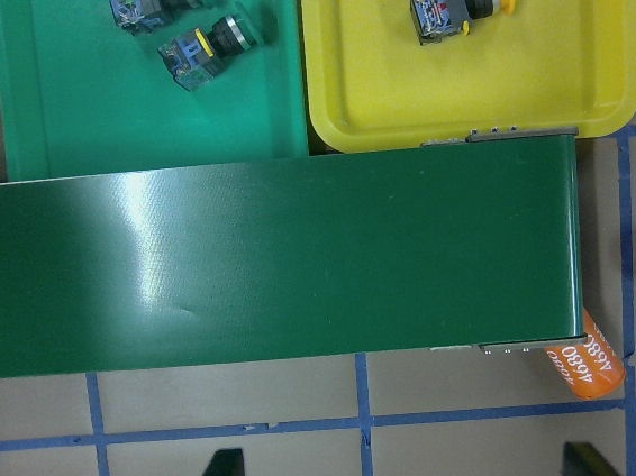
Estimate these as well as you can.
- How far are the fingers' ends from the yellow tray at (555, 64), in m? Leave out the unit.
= 0.390
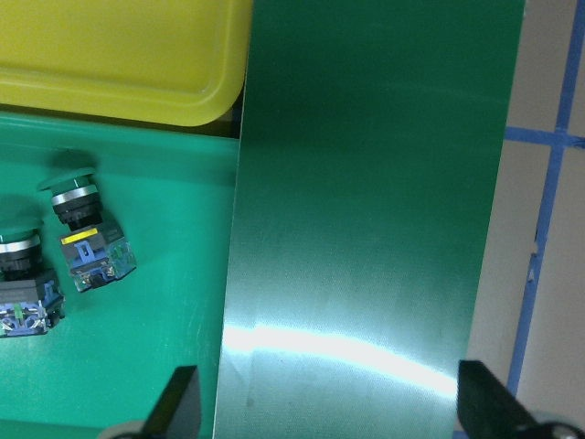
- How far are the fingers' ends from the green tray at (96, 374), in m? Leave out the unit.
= 0.236
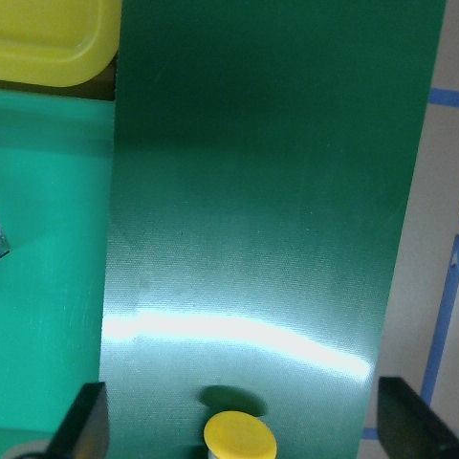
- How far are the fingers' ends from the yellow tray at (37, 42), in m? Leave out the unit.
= 0.228
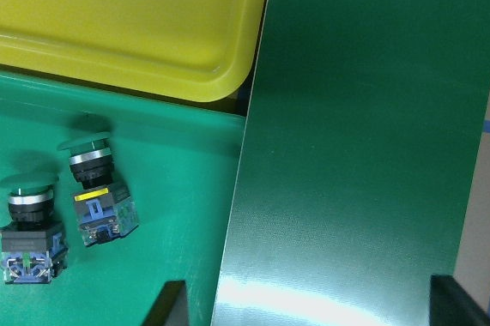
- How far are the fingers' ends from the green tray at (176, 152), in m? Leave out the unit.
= 0.186
